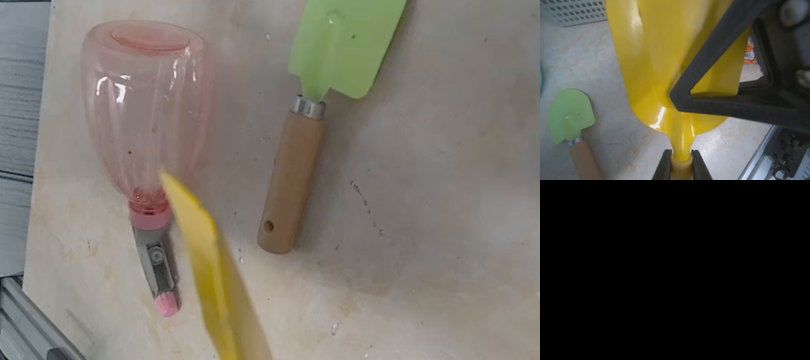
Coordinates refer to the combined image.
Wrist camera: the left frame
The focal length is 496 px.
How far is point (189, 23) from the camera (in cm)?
38.2
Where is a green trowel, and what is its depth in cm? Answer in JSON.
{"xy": [350, 19], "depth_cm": 26.3}
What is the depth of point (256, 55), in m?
0.327
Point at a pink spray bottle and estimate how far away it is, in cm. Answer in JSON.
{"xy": [147, 96], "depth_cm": 29.8}
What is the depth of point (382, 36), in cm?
25.0
